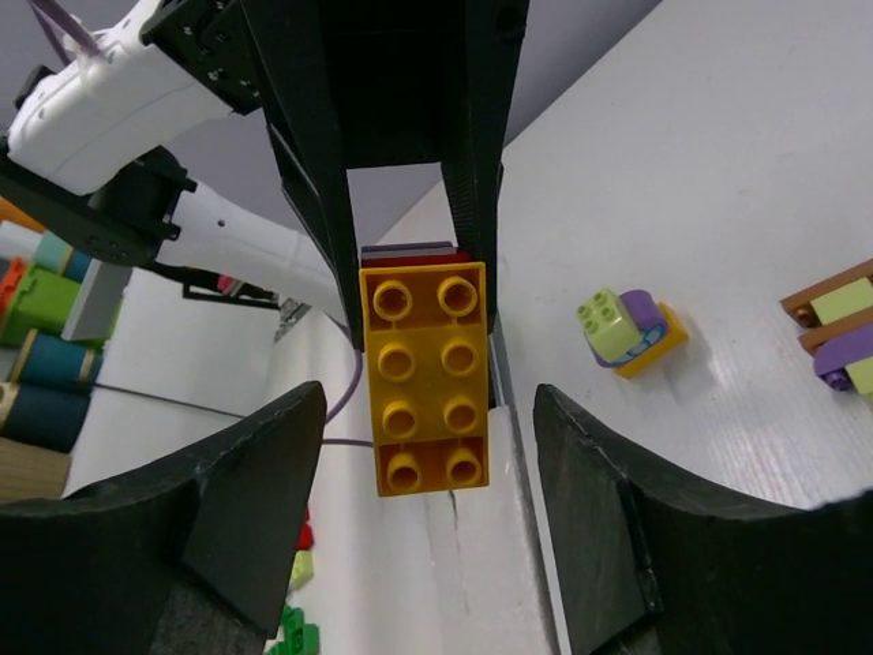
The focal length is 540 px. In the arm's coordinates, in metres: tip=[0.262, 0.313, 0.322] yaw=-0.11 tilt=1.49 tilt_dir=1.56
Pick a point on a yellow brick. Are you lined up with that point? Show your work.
Yellow brick: pixel (424, 384)
Where the gripper would land if lowered straight down: (428, 391)
Gap right in the image ≈ 0.007 m
Gap up in the image ≈ -0.002 m
Image right, in the arm's axes = (cos(yaw), sin(yaw)) = (cos(-0.11), sin(-0.11)) = (0.994, -0.110)
Image up, in the arm's axes = (-sin(yaw), cos(yaw)) = (0.110, 0.994)
Move = gap right × image right + gap up × image up = 0.007 × (0.994, -0.110) + (-0.002) × (0.110, 0.994) = (0.007, -0.003) m
New position = tip + move = (0.262, 0.313) + (0.007, -0.003) = (0.269, 0.310) m
Distance to move = √(0.007² + (-0.003)²) = 0.008 m
Lined up (within 0.02 m)? 0.008 < 0.02, so yes
